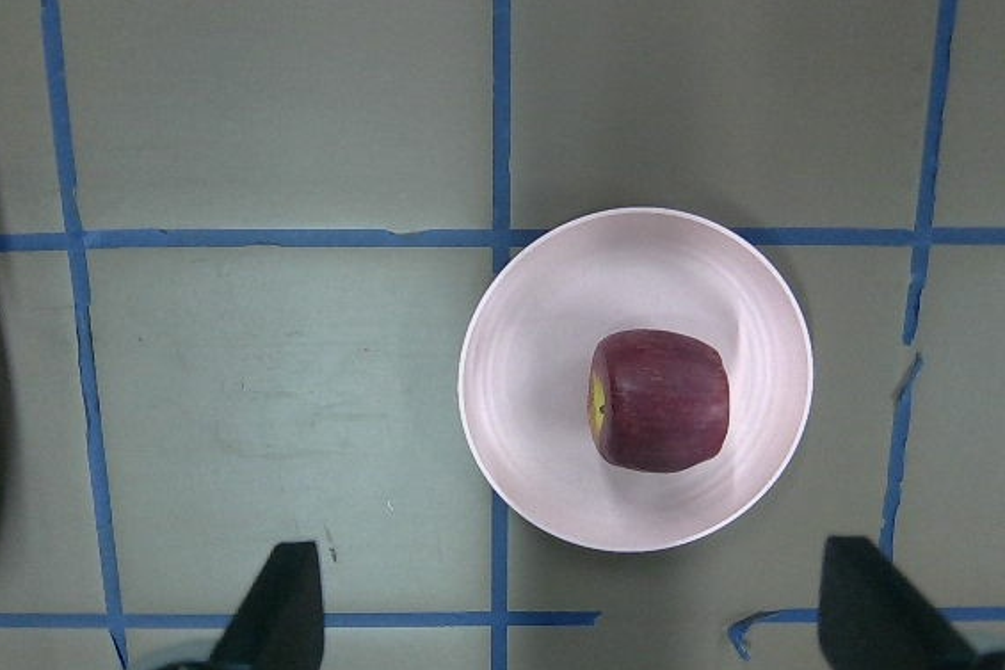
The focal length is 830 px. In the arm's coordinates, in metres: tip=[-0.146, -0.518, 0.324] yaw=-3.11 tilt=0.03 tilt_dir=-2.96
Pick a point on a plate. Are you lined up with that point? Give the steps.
Plate: at (623, 269)
Going straight down, the gripper lands at: (523, 315)
Gap right in the picture ~ 0.057 m
Gap up in the picture ~ 0.024 m
Picture right, in the arm's axes = (cos(yaw), sin(yaw)) = (cos(-3.11), sin(-3.11)) = (-1.000, -0.032)
Picture up, in the arm's axes = (-sin(yaw), cos(yaw)) = (0.032, -1.000)
Move = gap right * picture right + gap up * picture up = 0.057 * (-1.000, -0.032) + 0.024 * (0.032, -1.000) = (-0.056, -0.026) m
Target = tip + move = (-0.146, -0.518) + (-0.056, -0.026) = (-0.202, -0.544) m
Length of the move = sqrt((-0.056)**2 + (-0.026)**2) = 0.062 m
Lined up (within 0.02 m)? 0.062 >= 0.02, so no
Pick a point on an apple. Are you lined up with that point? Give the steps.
Apple: at (659, 381)
Going straight down, the gripper lands at: (523, 315)
Gap right in the picture ~ 0.064 m
Gap up in the picture ~ -0.024 m
Picture right, in the arm's axes = (cos(yaw), sin(yaw)) = (cos(-3.11), sin(-3.11)) = (-1.000, -0.032)
Picture up, in the arm's axes = (-sin(yaw), cos(yaw)) = (0.032, -1.000)
Move = gap right * picture right + gap up * picture up = 0.064 * (-1.000, -0.032) + (-0.024) * (0.032, -1.000) = (-0.065, 0.022) m
Target = tip + move = (-0.146, -0.518) + (-0.065, 0.022) = (-0.211, -0.496) m
Length of the move = sqrt((-0.065)**2 + 0.022**2) = 0.069 m
Lined up (within 0.02 m)? 0.069 >= 0.02, so no
